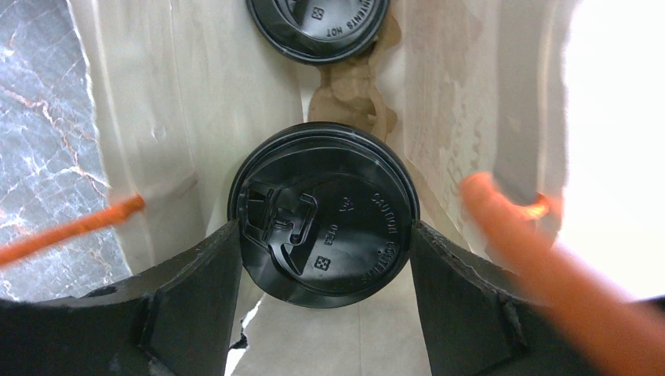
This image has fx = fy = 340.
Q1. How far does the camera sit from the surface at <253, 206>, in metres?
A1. about 0.141 metres

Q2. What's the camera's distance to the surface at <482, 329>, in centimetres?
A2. about 7.6 centimetres

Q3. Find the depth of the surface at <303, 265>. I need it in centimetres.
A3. about 14.8 centimetres

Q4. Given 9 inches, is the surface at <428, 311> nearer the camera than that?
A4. yep

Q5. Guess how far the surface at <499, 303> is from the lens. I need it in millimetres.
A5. about 69 millimetres

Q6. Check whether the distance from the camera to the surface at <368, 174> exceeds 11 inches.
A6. nope

